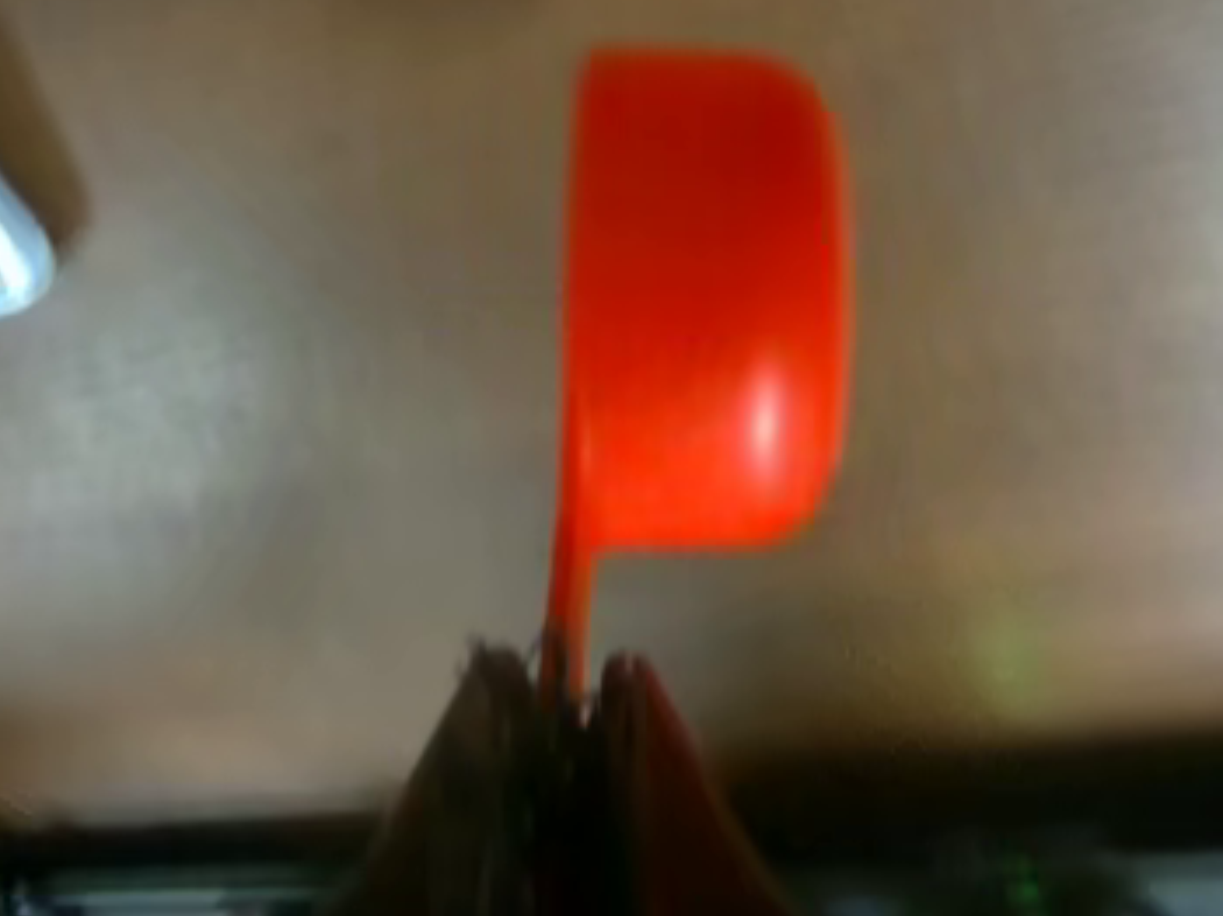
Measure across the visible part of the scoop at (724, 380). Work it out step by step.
True size ≈ 2.5 cm
Endpoints: (563, 371), (842, 387)
Size in pixels = √((842 - 563)² + (387 - 371)²) = 279 px
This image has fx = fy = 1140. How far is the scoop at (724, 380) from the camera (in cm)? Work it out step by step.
Depth = focal length · true size / size in pixels = 1140 · 2.5 / 279 = 10.2 cm
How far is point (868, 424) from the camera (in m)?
0.240
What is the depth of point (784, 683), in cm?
29.2
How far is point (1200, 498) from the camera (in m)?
0.232
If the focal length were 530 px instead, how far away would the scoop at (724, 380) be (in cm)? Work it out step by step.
Depth = focal length · true size / size in pixels = 530 · 2.5 / 279 = 4.7 cm
